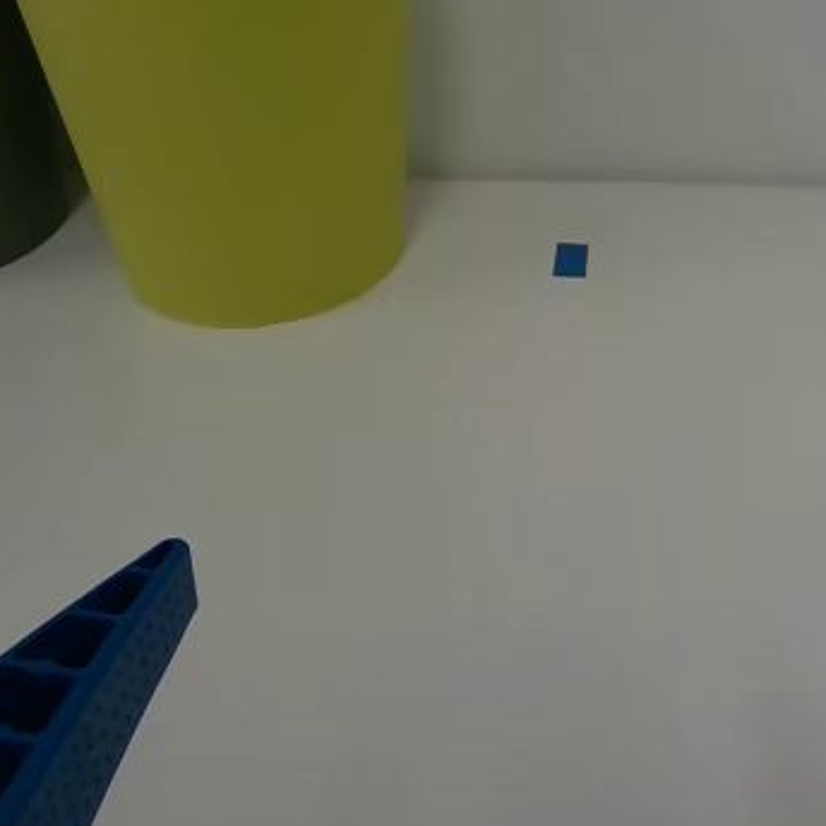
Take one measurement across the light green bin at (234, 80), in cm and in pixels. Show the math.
Real span ≈ 17.0 cm
Edge pixels: (44, 66), (406, 66)
Apparent span = 406 - 44 = 362 px
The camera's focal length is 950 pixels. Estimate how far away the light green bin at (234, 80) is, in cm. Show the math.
Distance from the camera = focal length × real span / apparent span = 950 × 17.0 / 362 = 44.6 cm
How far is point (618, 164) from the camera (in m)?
0.64
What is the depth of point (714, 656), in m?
0.33
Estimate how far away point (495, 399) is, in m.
0.45
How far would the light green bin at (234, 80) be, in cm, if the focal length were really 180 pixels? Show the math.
Distance from the camera = focal length × real span / apparent span = 180 × 17.0 / 362 = 8.5 cm
